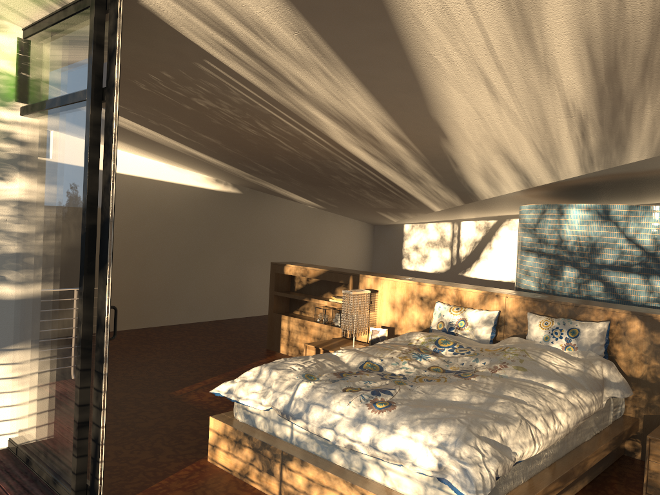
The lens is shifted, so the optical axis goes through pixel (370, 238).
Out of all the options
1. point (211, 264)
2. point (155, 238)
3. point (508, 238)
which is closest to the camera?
point (155, 238)

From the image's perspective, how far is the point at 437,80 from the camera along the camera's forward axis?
10.3 ft

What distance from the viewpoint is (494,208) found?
7414 millimetres

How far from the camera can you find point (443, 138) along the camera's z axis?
4224 millimetres

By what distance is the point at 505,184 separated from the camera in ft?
17.7

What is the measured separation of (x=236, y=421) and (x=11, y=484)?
1165mm

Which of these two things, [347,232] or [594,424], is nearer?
[594,424]

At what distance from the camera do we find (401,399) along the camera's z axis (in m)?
2.88

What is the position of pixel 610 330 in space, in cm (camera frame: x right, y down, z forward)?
(165, 63, 390)

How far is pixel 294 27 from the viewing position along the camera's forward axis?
2753 millimetres

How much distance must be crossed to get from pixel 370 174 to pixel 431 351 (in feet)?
8.20

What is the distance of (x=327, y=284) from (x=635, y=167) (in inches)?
126

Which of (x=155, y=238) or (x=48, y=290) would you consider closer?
(x=48, y=290)

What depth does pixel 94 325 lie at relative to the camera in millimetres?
2782

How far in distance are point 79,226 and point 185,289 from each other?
492 centimetres

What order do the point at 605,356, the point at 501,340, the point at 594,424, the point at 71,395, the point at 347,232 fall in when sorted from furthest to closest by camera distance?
the point at 347,232, the point at 501,340, the point at 605,356, the point at 594,424, the point at 71,395

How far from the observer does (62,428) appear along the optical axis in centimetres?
288

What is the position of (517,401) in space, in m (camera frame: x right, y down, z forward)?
(0.77, 0.85, 2.98)

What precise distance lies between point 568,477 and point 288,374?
1568mm

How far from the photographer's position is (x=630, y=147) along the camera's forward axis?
3.77m

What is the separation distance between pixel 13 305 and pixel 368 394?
220 cm

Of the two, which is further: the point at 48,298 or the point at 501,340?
the point at 501,340

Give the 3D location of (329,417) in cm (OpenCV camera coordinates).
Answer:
(-20, 88, 282)
